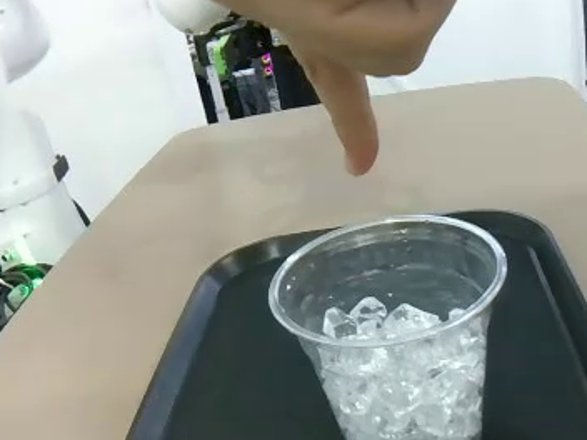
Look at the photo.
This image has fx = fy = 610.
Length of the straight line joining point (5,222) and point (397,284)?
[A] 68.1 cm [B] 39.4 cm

[A]

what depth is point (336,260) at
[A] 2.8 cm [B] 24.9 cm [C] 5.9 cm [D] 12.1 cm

[B]

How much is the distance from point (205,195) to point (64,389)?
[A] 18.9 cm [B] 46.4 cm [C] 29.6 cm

[C]

